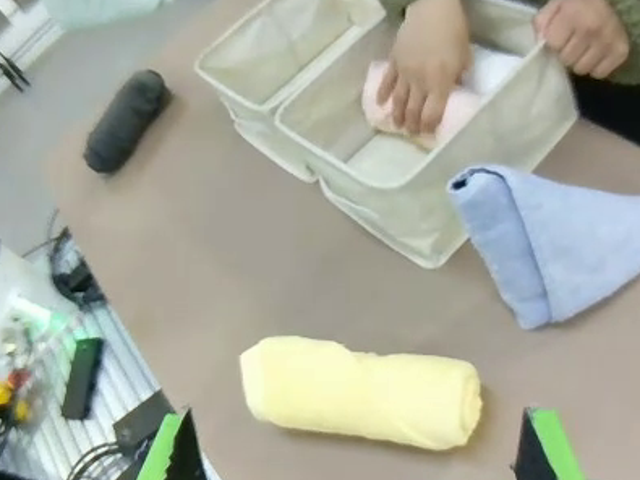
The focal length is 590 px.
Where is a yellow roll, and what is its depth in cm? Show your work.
Position in the image: (303, 385)
Edge pixels: (353, 435), (364, 353)
Apparent size = sqrt((364 - 353)^2 + (435 - 353)^2) = 83 px
Physical size ≈ 7.7 cm
Distance from the camera = focal length * physical size / apparent size = 590 * 7.7 / 83 = 54.7 cm
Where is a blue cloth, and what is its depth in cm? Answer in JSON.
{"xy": [559, 247], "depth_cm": 48.2}
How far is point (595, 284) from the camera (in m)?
0.517
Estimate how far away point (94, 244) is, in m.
0.897
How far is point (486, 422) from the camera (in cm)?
53.3
